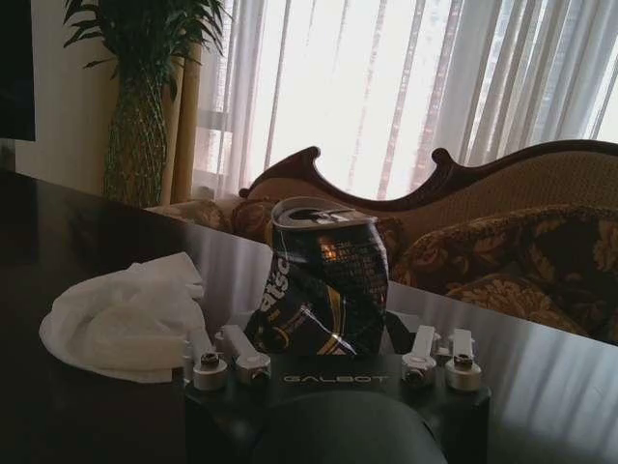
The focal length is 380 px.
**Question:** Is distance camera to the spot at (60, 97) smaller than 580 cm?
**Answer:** yes

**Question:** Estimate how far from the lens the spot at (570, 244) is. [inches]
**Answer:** 44.5 in

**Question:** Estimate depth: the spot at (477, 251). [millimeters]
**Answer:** 1242 mm

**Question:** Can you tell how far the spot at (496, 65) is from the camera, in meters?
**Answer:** 1.893 m

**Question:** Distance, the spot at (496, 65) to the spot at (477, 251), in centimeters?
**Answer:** 119.0 cm

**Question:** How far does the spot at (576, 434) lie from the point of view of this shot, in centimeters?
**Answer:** 20.5 cm

